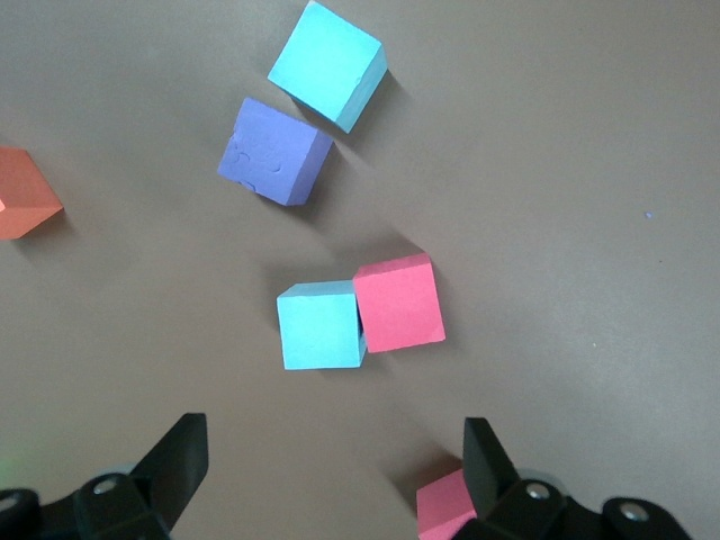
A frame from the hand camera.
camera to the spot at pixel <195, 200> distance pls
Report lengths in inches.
Approximately 15.3 in
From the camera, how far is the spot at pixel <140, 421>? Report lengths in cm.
Approximately 43.5 cm
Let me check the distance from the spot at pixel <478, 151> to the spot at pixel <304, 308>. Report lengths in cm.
Approximately 19.0 cm
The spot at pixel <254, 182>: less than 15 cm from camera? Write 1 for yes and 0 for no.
0
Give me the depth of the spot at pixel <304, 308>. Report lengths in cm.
Approximately 33.4 cm
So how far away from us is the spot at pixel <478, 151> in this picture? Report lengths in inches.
Approximately 14.0 in
